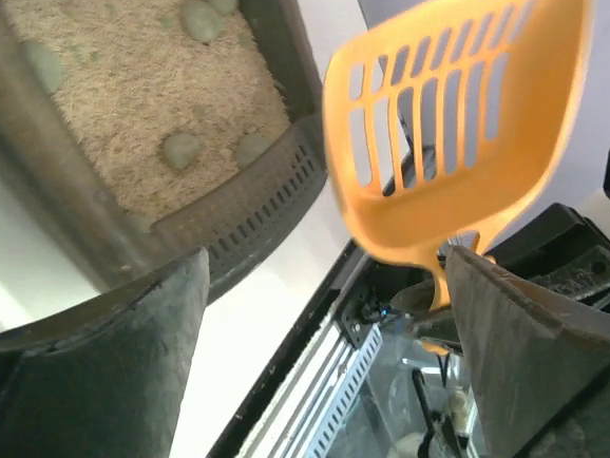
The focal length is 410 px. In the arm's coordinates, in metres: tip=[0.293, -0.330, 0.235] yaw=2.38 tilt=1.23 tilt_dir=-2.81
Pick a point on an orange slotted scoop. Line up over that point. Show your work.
Orange slotted scoop: at (522, 17)
Spot straight below the gripper: (134, 256)
Gap right in the picture ≈ 0.036 m
Gap up in the picture ≈ 0.087 m
Picture right, in the arm's axes = (cos(yaw), sin(yaw)) = (cos(2.38), sin(2.38)) = (-0.724, 0.690)
Picture up, in the arm's axes = (-sin(yaw), cos(yaw)) = (-0.690, -0.724)
Move = gap right * picture right + gap up * picture up = 0.036 * (-0.724, 0.690) + 0.087 * (-0.690, -0.724) = (-0.086, -0.038) m
New position = tip + move = (0.293, -0.330) + (-0.086, -0.038) = (0.207, -0.368) m
Distance to move = sqrt((-0.086)^2 + (-0.038)^2) = 0.094 m
Lined up to begin with (within 0.02 m)? 0.094 >= 0.02, so no
